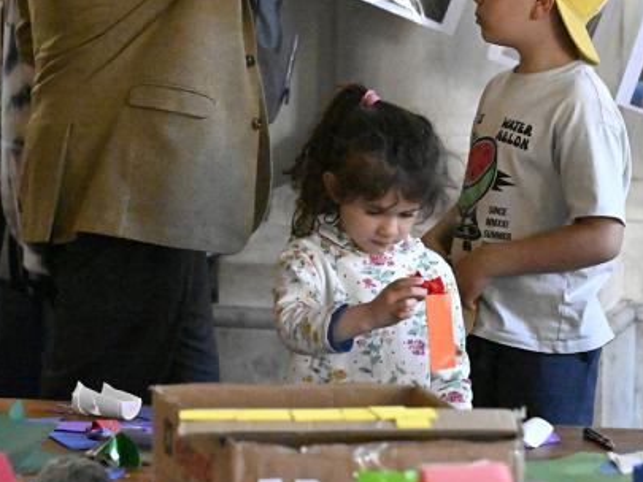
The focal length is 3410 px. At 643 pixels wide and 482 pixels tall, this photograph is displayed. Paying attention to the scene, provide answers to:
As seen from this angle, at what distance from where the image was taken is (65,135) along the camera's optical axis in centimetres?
571

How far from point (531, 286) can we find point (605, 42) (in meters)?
1.69

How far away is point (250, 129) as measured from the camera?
18.9 ft

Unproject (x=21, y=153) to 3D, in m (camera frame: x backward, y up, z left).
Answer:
(-6.35, 0.16, 0.56)

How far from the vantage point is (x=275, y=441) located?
10.9 ft

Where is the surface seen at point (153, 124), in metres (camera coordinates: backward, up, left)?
(-5.61, 0.19, 0.28)

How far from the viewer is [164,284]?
5.72 metres

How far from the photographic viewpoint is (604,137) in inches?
217

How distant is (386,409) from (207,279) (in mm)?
2327

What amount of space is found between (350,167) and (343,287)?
0.18m

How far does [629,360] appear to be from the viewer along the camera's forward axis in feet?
23.6

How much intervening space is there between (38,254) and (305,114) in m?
1.43

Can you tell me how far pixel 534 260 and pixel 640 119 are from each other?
1928 millimetres

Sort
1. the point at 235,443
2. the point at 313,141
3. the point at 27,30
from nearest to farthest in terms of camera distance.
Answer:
the point at 235,443, the point at 313,141, the point at 27,30

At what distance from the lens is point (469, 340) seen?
5677 millimetres

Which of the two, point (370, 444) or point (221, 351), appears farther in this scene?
point (221, 351)

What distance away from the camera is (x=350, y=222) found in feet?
16.4

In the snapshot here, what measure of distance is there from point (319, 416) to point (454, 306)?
4.80 ft

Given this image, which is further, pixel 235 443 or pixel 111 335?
pixel 111 335

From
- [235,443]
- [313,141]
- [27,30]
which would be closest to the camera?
[235,443]

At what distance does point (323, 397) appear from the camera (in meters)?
3.72

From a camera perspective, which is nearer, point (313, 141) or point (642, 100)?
point (313, 141)

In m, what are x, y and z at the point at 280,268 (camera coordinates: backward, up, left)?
(-5.00, -0.04, 0.06)
